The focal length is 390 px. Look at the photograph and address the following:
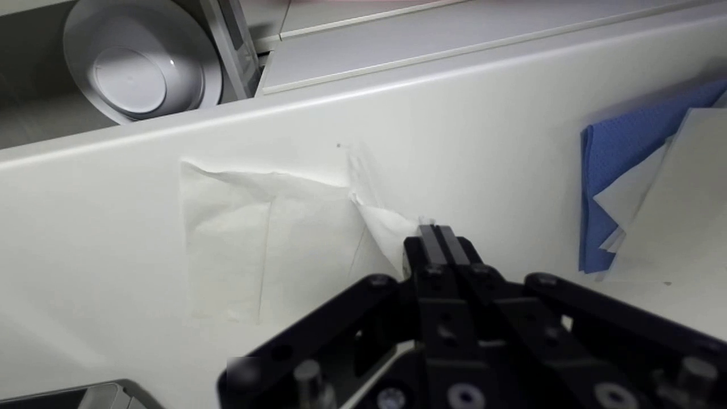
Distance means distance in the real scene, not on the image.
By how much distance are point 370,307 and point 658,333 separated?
7.1 centimetres

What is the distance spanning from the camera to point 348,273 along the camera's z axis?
387 mm

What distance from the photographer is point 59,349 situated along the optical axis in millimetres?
421

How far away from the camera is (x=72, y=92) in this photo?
45.3 centimetres

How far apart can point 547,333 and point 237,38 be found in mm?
396

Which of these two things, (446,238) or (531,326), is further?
(446,238)

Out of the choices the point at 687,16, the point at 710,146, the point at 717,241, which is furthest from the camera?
the point at 717,241

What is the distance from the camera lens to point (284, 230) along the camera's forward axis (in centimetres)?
34.8

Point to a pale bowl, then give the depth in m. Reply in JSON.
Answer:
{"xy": [142, 63], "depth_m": 0.399}

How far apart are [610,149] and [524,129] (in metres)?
0.075

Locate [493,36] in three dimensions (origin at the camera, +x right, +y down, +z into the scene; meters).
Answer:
(0.114, -0.141, 0.327)

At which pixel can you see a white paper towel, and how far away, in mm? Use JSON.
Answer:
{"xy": [306, 245], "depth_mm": 361}

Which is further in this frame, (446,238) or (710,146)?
(710,146)

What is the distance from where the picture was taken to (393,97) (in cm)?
28.5

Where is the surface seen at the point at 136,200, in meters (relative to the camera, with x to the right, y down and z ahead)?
(-0.181, -0.003, 0.318)

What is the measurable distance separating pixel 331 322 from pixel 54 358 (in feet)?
1.592

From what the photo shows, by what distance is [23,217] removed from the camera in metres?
0.320

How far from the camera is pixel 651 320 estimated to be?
0.099 m

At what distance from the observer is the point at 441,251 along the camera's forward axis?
14.6 cm
